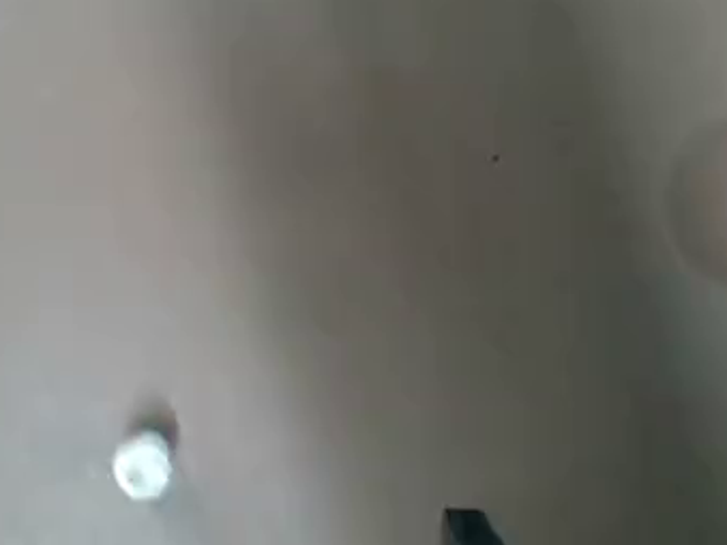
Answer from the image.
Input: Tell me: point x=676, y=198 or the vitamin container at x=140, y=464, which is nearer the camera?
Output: I'd say the vitamin container at x=140, y=464.
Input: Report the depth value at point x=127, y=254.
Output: The depth is 0.547 m.
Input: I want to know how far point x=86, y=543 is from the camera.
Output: I'd estimate 0.546 m.
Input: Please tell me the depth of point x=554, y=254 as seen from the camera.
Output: Maybe 0.605 m.
